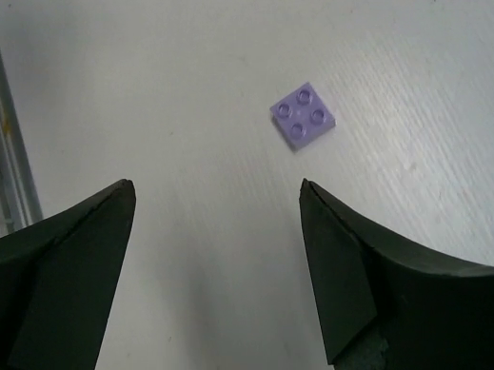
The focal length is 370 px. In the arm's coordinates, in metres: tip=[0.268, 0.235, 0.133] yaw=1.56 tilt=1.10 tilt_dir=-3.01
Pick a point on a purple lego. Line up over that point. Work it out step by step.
Purple lego: at (303, 118)
Where the gripper would land: (268, 204)
Offset right in the image ≈ 0.027 m
Offset up in the image ≈ 0.053 m
Image right, in the arm's axes = (cos(yaw), sin(yaw)) = (cos(1.56), sin(1.56)) = (0.011, 1.000)
Image up, in the arm's axes = (-sin(yaw), cos(yaw)) = (-1.000, 0.011)
Move = offset right * image right + offset up * image up = 0.027 * (0.011, 1.000) + 0.053 * (-1.000, 0.011) = (-0.053, 0.028) m
Goal = tip + move = (0.268, 0.235) + (-0.053, 0.028) = (0.215, 0.263) m
Distance to move = sqrt((-0.053)^2 + 0.028^2) = 0.060 m
Lined up to begin with (within 0.02 m)? 0.060 >= 0.02, so no
